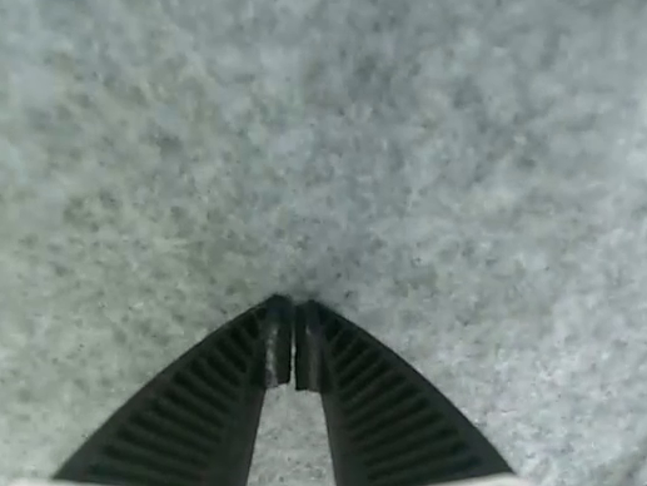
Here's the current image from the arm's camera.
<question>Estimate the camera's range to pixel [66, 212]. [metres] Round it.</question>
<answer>0.14 m</answer>
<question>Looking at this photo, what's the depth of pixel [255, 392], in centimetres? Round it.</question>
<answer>11 cm</answer>
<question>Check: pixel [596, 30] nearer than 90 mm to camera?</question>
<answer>no</answer>
